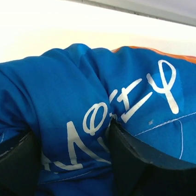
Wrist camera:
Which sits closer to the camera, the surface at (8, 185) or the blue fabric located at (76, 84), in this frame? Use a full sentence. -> Of the surface at (8, 185) and the blue fabric located at (76, 84), the shallower in depth is the surface at (8, 185).
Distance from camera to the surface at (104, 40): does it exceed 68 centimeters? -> No.
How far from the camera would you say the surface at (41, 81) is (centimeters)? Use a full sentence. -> Along the camera's viewing axis, the surface at (41, 81) is 11.8 centimeters out.
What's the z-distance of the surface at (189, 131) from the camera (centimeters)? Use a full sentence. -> In camera coordinates, the surface at (189, 131) has a depth of 14.7 centimeters.
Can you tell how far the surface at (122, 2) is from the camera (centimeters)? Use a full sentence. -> The surface at (122, 2) is at a depth of 40.5 centimeters.
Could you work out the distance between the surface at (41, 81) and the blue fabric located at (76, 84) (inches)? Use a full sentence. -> The actual distance between the surface at (41, 81) and the blue fabric located at (76, 84) is close to 0.9 inches.
